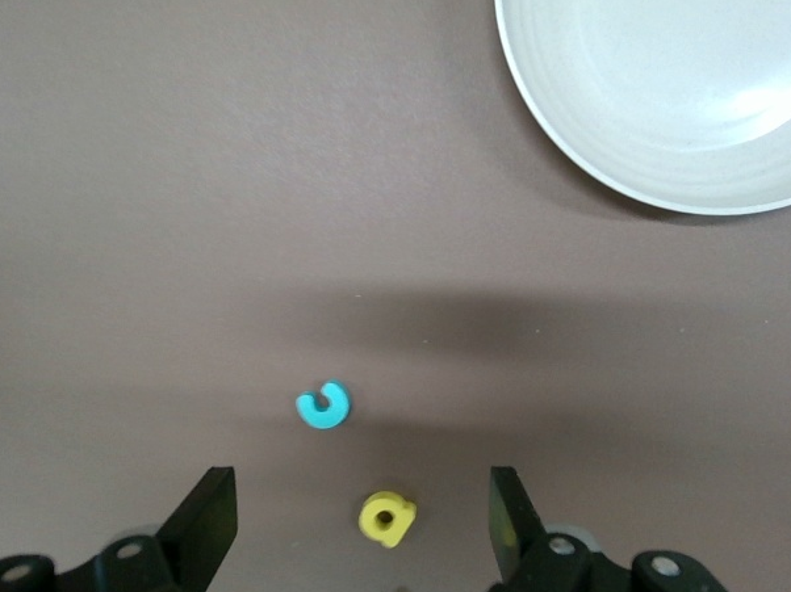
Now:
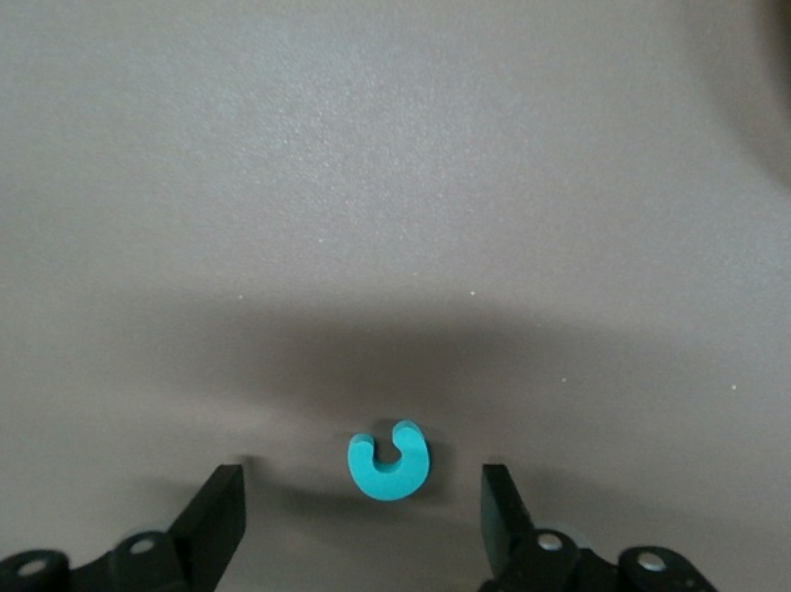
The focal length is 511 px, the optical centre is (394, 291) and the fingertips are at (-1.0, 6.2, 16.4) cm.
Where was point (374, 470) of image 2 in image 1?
[314, 411]
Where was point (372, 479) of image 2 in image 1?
[313, 416]
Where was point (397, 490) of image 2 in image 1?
[330, 421]
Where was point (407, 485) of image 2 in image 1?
[337, 417]
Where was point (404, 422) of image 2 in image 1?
[330, 380]
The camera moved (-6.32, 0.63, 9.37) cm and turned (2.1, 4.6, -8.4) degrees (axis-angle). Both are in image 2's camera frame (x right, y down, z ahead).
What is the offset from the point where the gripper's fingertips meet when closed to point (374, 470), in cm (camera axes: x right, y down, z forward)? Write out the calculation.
In image 1: (314, 411)
Lens distortion: small
Corrected for the turn = (314, 411) rotated by (-2.1, -4.6, 8.4) degrees = (252, 417)
Disparity in x = 252 - 374 = -122 px
Pixels from centre = 252 - 394 = -142 px
Depth = (focal length * move right - pixels from centre * move ahead) / disparity = (511 * (-6.32) - (-142) * 9.37) / (-122) = (-3229.52 - (-1330.54)) / (-122) = -1898.98 / (-122) = 15.6 cm
Right of the camera = (x - centre x) * depth / focal length = (374 - 394) * 15.6 / 511 = -0.6 cm
Down from the camera = (y - centre y) * depth / focal length = (470 - 291) * 15.6 / 511 = 5.5 cm
From the fingertips = (right, down, depth) - fingertips = (-0.6, 5.5, 15.6) - (-1.0, 6.2, 16.4) = (0.4, -0.7, -0.8) cm
Between the fingers? yes
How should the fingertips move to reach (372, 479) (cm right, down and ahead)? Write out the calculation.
In image 1: (313, 416)
Lens distortion: small
Corrected for the turn = (313, 416) rotated by (-2.1, -4.6, 8.4) degrees = (250, 422)
Disparity in x = 250 - 372 = -122 px
Pixels from centre = 250 - 394 = -144 px
Depth = (focal length * move right - pixels from centre * move ahead) / disparity = (511 * (-6.32) - (-144) * 9.37) / (-122) = (-3229.52 - (-1349.28)) / (-122) = -1880.24 / (-122) = 15.4 cm
Right of the camera = (x - centre x) * depth / focal length = (372 - 394) * 15.4 / 511 = -0.7 cm
Down from the camera = (y - centre y) * depth / focal length = (479 - 291) * 15.4 / 511 = 5.7 cm
From the fingertips = (right, down, depth) - fingertips = (-0.7, 5.7, 15.4) - (-1.0, 6.2, 16.4) = (0.3, -0.5, -1.0) cm
Between the fingers? yes
